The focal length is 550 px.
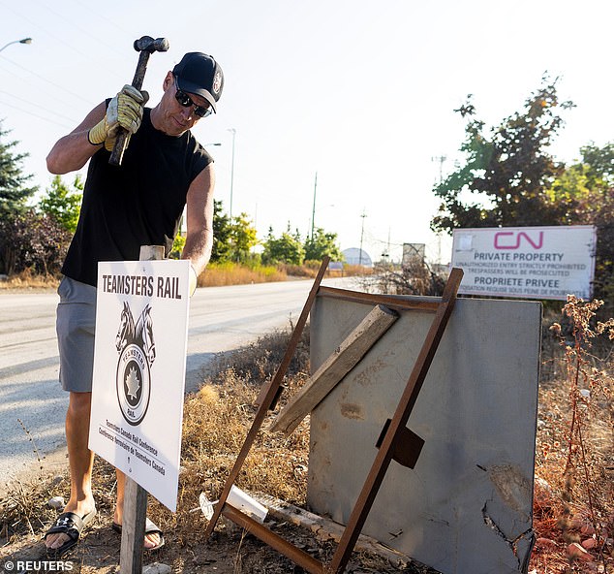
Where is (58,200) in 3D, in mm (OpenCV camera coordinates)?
(-11037, -3851, 24469)

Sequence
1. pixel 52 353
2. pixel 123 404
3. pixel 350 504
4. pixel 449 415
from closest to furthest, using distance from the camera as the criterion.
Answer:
pixel 123 404, pixel 449 415, pixel 350 504, pixel 52 353

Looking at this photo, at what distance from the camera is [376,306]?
2.61m

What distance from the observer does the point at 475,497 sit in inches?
90.0

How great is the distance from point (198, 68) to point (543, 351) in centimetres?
697

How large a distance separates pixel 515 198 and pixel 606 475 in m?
9.66

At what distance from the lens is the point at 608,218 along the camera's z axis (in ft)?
35.8

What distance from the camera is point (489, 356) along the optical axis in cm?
225

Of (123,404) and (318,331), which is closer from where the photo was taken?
(123,404)

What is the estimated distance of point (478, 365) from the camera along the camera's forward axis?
229 centimetres

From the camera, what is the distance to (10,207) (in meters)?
23.9

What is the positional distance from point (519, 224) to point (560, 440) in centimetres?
826

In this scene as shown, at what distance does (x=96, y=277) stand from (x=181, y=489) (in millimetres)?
1362

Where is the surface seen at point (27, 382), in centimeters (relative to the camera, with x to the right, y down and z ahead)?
(-288, 98, 567)

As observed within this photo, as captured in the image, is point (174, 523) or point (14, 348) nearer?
point (174, 523)

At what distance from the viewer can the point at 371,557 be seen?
2545mm

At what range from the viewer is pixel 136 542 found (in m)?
1.99

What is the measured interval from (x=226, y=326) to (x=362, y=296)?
8533 mm

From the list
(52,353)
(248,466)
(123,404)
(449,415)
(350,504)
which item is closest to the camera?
(123,404)

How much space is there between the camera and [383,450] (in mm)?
2131

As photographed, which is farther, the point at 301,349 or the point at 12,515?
the point at 301,349

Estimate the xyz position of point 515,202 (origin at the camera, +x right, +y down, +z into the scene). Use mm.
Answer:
(4465, -1813, 11781)

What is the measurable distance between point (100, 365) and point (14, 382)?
408 centimetres
